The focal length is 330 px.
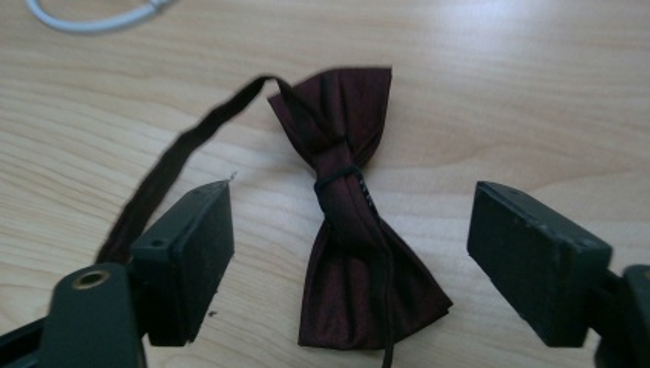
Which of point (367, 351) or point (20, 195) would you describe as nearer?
point (367, 351)

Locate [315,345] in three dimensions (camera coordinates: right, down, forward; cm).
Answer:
(-0.4, 6.3, 12.9)

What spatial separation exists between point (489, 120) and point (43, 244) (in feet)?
0.731

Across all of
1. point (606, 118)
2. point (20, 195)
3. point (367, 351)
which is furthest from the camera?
point (20, 195)

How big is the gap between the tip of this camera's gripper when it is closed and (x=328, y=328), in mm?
50

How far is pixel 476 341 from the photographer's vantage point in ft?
0.410

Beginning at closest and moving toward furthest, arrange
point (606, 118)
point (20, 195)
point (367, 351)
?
point (367, 351) < point (606, 118) < point (20, 195)

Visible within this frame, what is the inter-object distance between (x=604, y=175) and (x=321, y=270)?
12.8 centimetres

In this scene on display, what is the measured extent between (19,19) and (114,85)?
103 mm

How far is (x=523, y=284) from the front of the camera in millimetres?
75

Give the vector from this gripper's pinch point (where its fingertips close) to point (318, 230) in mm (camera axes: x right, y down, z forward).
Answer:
(-12, 14, 35)

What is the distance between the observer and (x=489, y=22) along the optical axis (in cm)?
17.8

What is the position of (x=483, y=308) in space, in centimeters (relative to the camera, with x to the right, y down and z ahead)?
(6.2, 4.9, 12.9)

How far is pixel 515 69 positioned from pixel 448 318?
0.125 metres

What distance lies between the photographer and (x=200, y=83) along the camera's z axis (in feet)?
0.609

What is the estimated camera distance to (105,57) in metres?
0.202

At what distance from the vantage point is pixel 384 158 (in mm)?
156

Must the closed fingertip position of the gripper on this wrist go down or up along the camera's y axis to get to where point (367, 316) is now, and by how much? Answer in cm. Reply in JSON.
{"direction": "down", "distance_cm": 3.7}

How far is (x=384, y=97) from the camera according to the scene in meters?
0.146

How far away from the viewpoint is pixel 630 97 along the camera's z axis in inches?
6.03

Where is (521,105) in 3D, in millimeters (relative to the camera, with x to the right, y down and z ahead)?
(94, -37, 158)

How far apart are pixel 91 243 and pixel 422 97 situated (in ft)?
0.576

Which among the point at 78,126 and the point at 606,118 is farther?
the point at 78,126

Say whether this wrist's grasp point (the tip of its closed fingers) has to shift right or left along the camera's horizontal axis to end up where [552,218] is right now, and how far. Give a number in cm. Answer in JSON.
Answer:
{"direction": "right", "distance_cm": 4.1}

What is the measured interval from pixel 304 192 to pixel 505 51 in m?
0.126

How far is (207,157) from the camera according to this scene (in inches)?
6.60

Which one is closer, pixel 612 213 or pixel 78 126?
pixel 612 213
